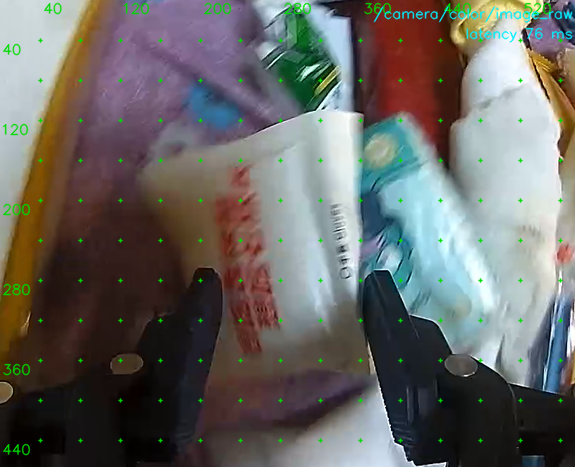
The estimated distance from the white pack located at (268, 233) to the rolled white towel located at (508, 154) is 3 in.
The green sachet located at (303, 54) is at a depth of 6 in.
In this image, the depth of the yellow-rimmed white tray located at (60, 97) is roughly 4 in.
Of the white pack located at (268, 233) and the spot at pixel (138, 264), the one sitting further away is the spot at pixel (138, 264).
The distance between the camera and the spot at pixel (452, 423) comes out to 3 in.
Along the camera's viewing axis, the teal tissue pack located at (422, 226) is 5 in out.
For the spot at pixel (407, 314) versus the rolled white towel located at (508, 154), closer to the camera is the spot at pixel (407, 314).
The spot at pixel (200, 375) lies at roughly 3 in from the camera.
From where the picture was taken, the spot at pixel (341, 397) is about 6 in away.
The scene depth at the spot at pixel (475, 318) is 5 in.
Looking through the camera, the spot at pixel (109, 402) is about 3 in away.
